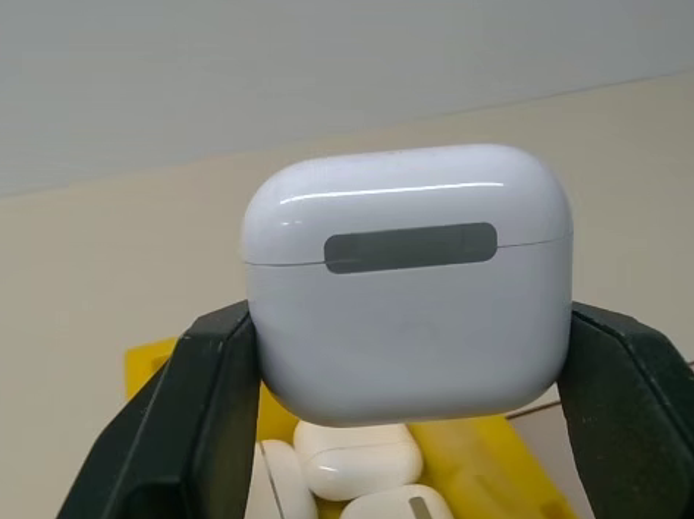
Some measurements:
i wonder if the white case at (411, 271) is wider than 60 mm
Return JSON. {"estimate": false}
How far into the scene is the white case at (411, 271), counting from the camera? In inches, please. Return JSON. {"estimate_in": 3.3}
